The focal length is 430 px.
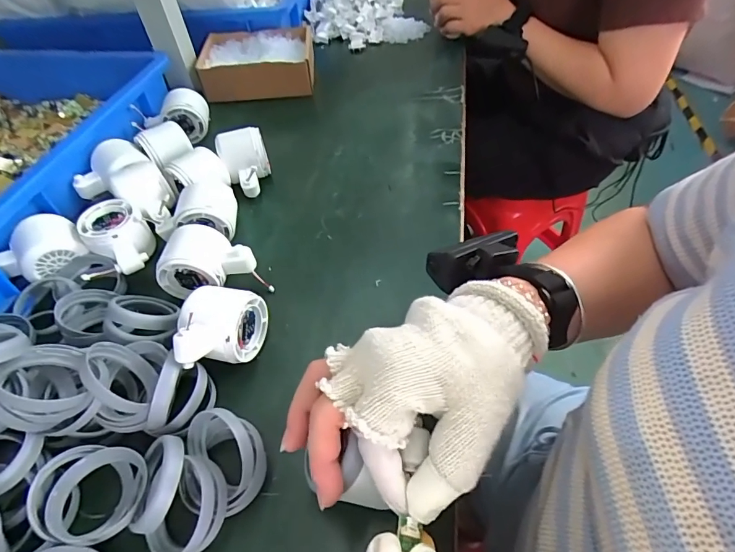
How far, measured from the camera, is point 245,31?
730mm

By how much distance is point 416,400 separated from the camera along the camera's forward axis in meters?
0.217

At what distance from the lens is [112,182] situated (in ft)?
1.548

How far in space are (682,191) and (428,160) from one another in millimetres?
290

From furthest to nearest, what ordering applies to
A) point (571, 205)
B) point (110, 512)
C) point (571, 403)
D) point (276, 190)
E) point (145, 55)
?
point (571, 205), point (145, 55), point (276, 190), point (571, 403), point (110, 512)

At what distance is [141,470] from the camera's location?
0.300 m

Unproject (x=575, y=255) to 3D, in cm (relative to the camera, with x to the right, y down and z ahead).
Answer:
(15.0, -1.5, 31.1)

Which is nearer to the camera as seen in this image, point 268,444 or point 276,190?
point 268,444

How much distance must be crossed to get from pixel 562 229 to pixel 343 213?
0.962 m

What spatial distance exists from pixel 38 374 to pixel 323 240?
0.268 metres

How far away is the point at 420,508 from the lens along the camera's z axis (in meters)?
0.211

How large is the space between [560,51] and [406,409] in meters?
0.730

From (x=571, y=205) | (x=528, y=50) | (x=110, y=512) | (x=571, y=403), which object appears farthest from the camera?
(x=571, y=205)

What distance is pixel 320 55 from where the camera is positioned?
0.819 metres

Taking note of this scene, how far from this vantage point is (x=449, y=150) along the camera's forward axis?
0.548 metres

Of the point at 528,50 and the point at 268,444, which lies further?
the point at 528,50

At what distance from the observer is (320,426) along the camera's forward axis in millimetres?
234

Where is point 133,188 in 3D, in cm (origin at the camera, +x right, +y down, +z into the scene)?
(-25.5, -9.6, 47.2)

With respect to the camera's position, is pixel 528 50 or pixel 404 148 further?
pixel 528 50

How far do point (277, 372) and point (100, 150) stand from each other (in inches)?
14.07

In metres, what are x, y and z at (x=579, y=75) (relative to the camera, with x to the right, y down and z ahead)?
(0.352, -0.333, 0.716)

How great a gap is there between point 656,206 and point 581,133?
530 millimetres

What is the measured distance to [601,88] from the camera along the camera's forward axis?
0.713 m
